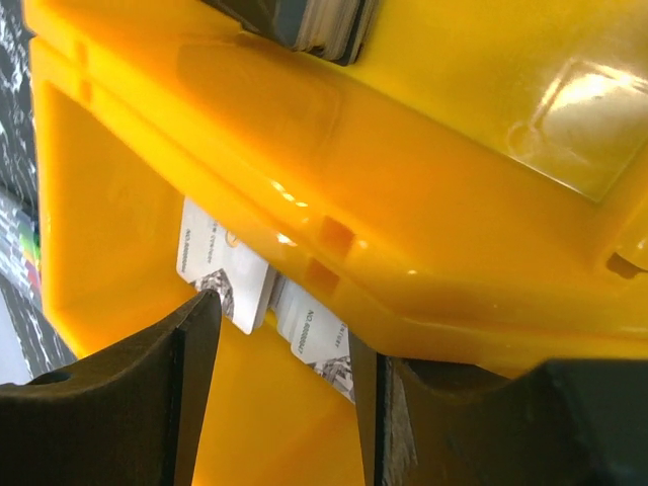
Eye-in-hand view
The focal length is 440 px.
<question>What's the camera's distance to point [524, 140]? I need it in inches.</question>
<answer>approx. 5 inches</answer>
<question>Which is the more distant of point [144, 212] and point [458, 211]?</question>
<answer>point [144, 212]</answer>
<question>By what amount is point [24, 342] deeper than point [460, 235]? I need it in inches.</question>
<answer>approx. 17 inches</answer>
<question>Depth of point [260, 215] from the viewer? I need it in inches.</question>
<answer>approx. 4 inches</answer>
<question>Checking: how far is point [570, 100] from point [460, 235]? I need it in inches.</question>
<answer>approx. 2 inches</answer>
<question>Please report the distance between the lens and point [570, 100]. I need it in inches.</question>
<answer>approx. 4 inches</answer>
